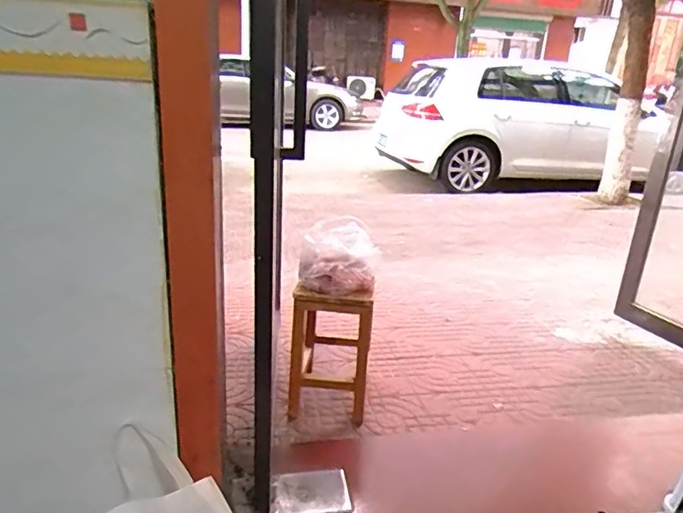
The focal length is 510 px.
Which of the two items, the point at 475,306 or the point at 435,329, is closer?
the point at 435,329

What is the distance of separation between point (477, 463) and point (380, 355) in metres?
0.598

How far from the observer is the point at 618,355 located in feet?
6.152

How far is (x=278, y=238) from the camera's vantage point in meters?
1.804

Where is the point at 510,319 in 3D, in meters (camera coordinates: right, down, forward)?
(0.703, 0.260, 2.124)

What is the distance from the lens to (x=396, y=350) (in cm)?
182.2

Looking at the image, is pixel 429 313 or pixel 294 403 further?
pixel 429 313

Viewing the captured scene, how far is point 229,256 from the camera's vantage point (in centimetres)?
255.0

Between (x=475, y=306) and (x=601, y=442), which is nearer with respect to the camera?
(x=601, y=442)

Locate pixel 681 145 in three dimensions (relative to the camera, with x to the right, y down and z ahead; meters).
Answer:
(1.208, -0.395, 1.815)

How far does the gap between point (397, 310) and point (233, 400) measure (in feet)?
2.828

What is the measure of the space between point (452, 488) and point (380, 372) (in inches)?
21.42

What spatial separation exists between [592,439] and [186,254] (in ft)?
3.978

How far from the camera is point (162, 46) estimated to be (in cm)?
76.5

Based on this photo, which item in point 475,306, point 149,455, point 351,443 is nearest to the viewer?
point 149,455

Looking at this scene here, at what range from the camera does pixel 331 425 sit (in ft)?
4.589

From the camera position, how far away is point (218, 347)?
0.881 meters

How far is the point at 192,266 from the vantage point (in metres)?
0.830

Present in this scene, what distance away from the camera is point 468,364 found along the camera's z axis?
1.775 m

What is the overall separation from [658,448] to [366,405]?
2.629 ft

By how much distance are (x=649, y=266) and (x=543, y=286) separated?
1.721ft

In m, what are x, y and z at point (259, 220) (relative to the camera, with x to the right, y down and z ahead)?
(-0.146, -0.065, 0.913)

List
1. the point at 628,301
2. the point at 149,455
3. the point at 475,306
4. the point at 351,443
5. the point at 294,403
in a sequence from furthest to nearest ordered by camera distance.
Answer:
the point at 475,306 → the point at 628,301 → the point at 294,403 → the point at 351,443 → the point at 149,455
